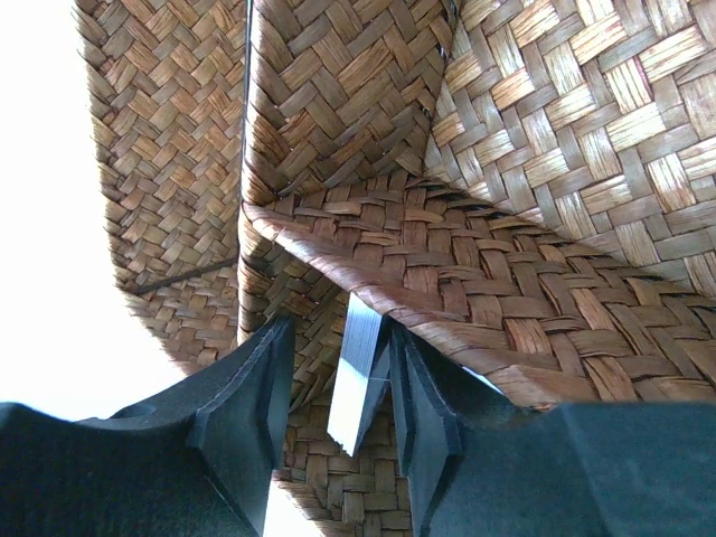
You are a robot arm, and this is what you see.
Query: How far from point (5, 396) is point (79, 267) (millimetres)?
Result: 122 mm
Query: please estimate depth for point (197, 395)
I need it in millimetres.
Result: 82 mm
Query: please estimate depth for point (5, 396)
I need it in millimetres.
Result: 353 mm
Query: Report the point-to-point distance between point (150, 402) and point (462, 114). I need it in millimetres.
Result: 125 mm
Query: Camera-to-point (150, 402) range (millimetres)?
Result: 79 mm
